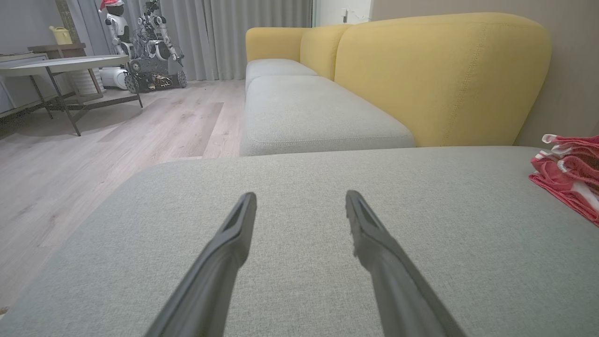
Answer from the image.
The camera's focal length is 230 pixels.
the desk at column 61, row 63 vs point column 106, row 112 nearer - the desk at column 61, row 63
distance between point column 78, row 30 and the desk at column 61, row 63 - 1.79m
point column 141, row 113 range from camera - 1.99m
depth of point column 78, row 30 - 2.54m
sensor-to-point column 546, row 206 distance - 0.34m
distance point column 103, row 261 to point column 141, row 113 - 2.19m
